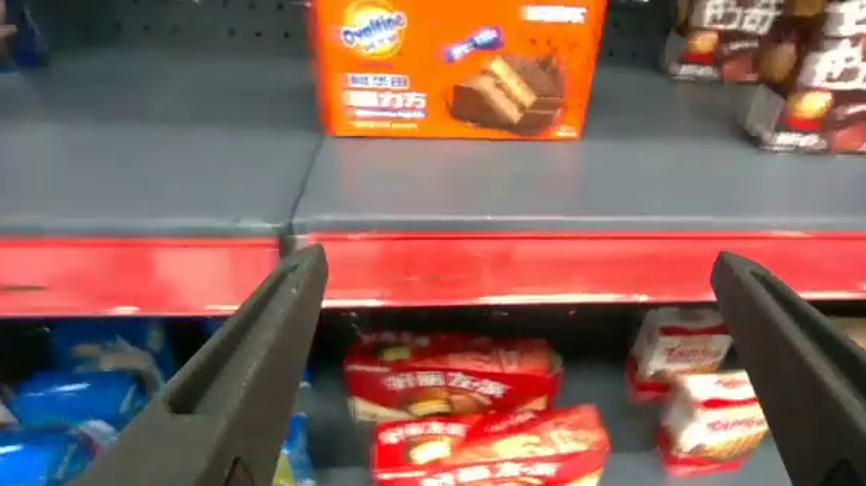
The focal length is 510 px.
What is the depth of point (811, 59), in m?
0.34
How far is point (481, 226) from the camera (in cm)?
28.8
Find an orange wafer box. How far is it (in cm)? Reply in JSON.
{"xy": [457, 65], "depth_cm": 33.5}
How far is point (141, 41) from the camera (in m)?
0.47
